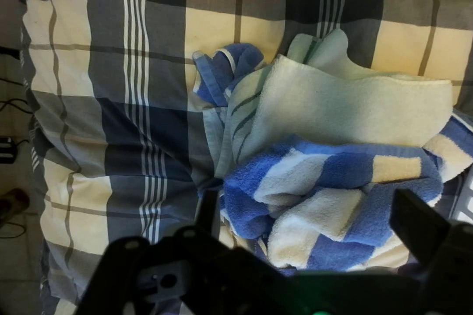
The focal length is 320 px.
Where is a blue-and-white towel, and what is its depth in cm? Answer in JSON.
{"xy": [236, 60], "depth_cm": 49.0}
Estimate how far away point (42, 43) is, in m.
0.524
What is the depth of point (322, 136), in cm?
40.3
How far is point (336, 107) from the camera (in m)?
0.410
